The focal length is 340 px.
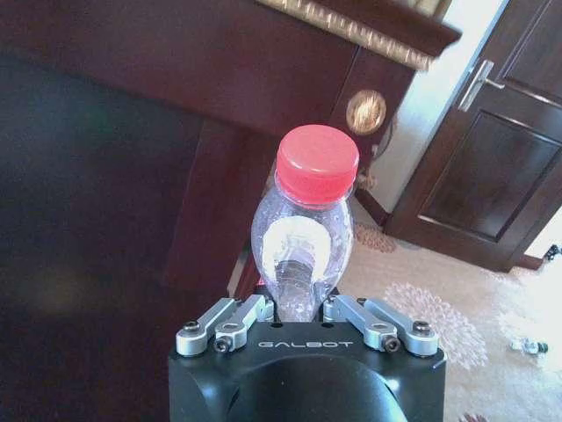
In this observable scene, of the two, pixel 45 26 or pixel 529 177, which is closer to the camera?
pixel 45 26

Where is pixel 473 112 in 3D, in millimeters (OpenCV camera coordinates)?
(983, -501, 1703)

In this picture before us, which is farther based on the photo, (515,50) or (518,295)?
(518,295)

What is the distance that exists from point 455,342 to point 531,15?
1.465 metres

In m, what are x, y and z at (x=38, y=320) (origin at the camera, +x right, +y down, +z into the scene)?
(-0.505, 0.227, 0.720)

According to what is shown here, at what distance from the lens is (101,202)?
779 mm

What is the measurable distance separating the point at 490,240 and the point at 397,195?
2.049ft

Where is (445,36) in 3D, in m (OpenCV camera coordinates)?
(0.161, -0.169, 0.325)

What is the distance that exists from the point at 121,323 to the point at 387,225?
1.588m

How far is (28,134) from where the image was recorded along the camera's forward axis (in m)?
0.654

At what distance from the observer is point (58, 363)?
0.665 meters

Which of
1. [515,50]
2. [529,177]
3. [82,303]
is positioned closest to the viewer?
[82,303]

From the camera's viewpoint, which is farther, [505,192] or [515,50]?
[505,192]

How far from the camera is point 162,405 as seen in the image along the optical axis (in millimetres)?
668

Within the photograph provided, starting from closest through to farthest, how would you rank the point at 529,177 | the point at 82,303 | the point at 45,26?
the point at 45,26
the point at 82,303
the point at 529,177

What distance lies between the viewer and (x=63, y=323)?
0.736 meters

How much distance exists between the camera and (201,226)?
2.820ft

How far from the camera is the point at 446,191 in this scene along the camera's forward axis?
189.5 cm

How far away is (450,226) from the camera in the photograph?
1.989 meters

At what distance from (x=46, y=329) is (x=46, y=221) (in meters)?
0.233

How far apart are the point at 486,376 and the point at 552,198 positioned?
4.045ft

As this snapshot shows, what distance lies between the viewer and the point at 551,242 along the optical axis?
2336 millimetres

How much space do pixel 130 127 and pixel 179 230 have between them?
275 mm
